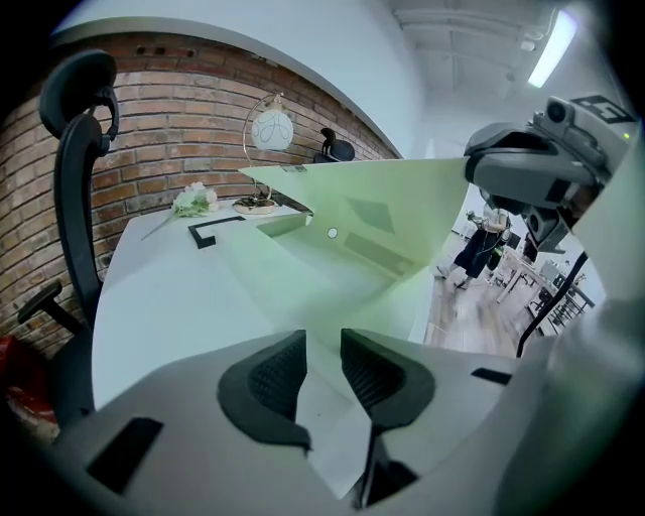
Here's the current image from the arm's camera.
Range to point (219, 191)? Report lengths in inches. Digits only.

22.5

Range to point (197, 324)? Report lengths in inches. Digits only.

5.5

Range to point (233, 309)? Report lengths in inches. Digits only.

6.7

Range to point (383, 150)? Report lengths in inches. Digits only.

60.3

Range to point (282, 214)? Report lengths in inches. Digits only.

20.5

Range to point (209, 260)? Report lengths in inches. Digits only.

9.2

